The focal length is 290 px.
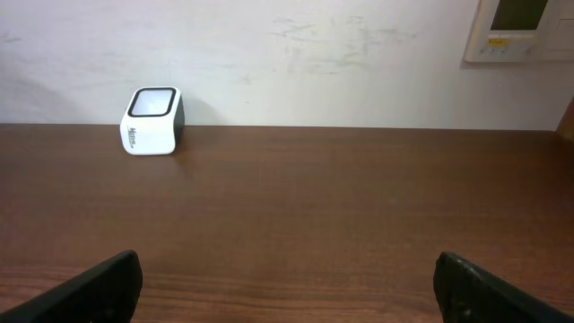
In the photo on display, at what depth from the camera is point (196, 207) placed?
1.274 feet

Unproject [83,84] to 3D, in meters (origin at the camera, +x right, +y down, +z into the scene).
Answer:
(-0.418, -0.157, 0.600)

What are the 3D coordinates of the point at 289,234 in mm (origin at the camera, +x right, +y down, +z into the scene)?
(6, 88, 344)

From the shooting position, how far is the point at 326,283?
28.6 cm

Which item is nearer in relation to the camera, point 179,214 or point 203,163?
point 179,214

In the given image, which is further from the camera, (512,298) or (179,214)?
(179,214)

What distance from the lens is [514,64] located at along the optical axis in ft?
1.839

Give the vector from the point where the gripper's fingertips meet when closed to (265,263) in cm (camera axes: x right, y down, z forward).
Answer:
(-2.0, 7.4, 21.3)

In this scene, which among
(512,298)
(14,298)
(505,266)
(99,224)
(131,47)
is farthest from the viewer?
(131,47)

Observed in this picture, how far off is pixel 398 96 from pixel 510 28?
0.718ft

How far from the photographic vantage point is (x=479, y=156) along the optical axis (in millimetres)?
520

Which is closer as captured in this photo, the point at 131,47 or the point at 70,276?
the point at 70,276

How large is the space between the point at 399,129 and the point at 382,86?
4.03 inches

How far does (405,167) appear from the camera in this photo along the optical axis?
485mm

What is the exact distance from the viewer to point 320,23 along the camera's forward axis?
1.752ft

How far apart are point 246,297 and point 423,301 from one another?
16.5 centimetres

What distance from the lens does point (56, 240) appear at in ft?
1.092

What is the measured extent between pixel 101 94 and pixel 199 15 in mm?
274

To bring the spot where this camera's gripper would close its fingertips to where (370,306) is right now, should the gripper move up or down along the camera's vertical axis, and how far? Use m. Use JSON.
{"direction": "down", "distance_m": 0.098}

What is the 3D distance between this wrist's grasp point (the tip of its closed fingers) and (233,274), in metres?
0.221

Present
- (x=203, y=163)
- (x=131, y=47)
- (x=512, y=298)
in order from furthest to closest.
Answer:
(x=131, y=47), (x=203, y=163), (x=512, y=298)

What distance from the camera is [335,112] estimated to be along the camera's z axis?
0.618m

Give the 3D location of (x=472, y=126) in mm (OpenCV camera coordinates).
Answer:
(407, -74, 626)

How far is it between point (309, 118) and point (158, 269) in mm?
427

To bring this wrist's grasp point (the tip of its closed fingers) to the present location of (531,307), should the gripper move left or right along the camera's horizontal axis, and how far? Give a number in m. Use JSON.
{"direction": "right", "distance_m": 0.052}

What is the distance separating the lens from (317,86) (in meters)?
0.592

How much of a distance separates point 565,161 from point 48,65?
3.257 feet
